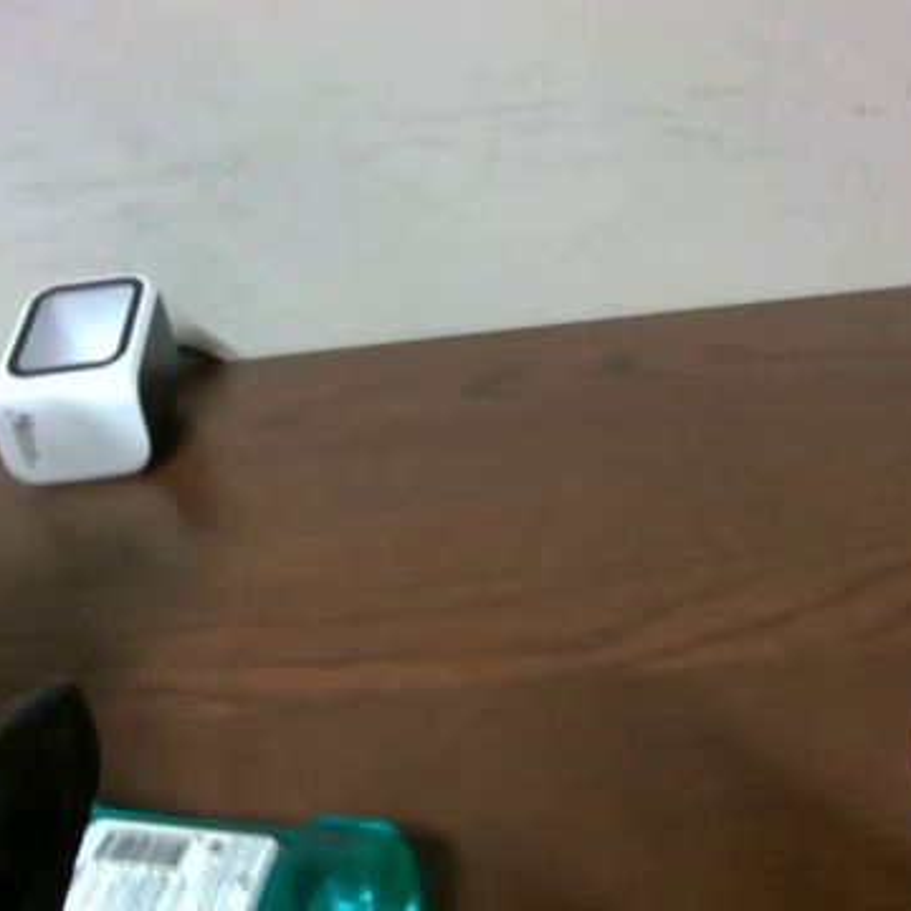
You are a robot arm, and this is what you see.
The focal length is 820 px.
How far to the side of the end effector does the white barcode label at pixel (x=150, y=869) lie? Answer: Left 3.7 in.
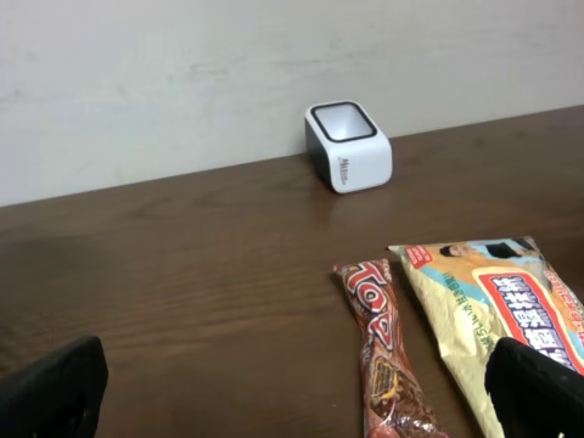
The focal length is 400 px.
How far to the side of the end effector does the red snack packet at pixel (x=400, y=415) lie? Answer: Right 2.5 in.
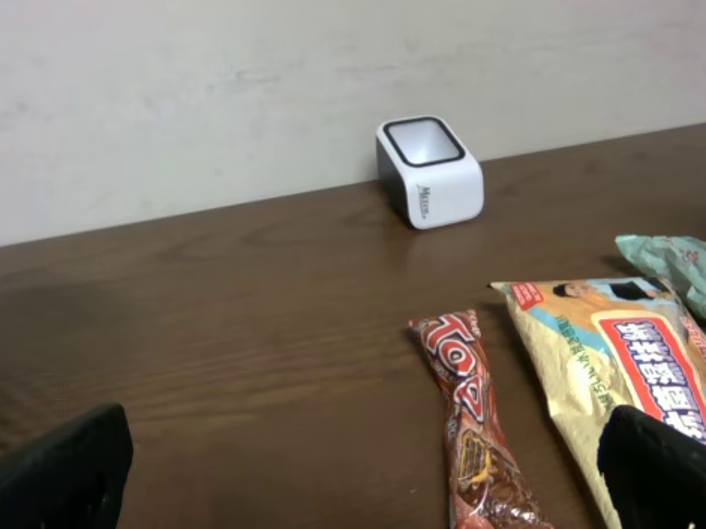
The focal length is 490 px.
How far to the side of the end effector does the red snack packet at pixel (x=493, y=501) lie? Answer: Right 2.5 in.
